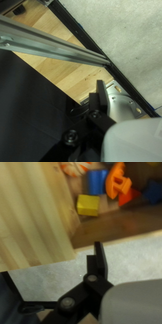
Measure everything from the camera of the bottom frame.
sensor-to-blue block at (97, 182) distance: 0.280 m
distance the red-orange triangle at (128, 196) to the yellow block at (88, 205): 0.075 m
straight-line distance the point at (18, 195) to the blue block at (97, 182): 0.137 m
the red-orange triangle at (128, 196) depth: 0.293 m
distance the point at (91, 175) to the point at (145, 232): 0.139 m
